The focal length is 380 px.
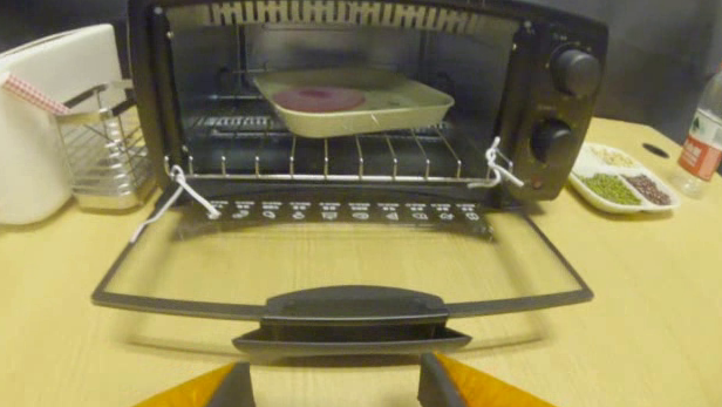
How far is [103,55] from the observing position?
0.324m

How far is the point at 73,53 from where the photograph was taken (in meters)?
0.259

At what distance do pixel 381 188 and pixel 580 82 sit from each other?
183mm

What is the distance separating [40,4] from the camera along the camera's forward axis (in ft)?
1.179

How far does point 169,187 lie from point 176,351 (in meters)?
0.155

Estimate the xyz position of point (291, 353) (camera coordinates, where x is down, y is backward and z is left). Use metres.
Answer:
(0.084, -0.169, 0.033)

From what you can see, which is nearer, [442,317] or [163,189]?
[442,317]

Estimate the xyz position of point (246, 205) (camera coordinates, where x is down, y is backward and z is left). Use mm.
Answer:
(2, -280, 88)

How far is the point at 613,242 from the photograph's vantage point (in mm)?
297

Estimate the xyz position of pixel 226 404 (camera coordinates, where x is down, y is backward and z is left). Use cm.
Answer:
(7.9, -10.6, 4.4)

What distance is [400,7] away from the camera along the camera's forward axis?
206mm

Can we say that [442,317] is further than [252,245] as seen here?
No

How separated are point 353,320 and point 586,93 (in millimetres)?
244

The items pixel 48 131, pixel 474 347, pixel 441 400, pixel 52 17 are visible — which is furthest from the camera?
pixel 52 17

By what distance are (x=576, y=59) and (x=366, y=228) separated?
0.724 feet

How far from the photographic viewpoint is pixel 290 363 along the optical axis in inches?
7.47

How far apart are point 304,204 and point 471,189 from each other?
0.139 metres

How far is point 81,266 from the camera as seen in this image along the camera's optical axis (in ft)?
0.762

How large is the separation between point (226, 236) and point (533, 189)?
0.855 feet

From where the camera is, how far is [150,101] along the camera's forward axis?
0.768ft

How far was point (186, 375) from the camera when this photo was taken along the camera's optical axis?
17.2cm

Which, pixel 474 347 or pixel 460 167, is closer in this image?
pixel 474 347

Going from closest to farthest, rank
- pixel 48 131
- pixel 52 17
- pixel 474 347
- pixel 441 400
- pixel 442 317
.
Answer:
1. pixel 441 400
2. pixel 442 317
3. pixel 474 347
4. pixel 48 131
5. pixel 52 17
